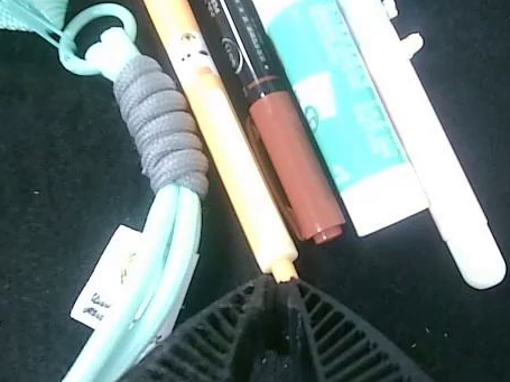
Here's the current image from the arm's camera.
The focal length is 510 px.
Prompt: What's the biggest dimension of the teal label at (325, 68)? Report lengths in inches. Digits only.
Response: 1.9

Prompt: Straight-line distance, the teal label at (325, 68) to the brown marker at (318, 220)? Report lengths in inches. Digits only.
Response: 1.5

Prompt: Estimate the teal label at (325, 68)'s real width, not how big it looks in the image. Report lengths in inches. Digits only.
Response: 0.7

